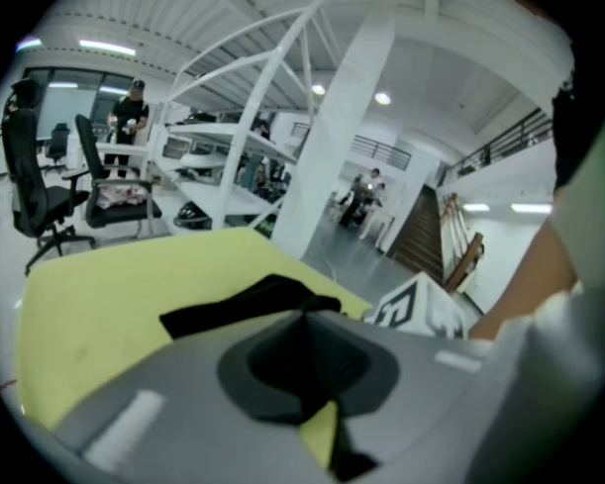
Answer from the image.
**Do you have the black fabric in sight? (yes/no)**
yes

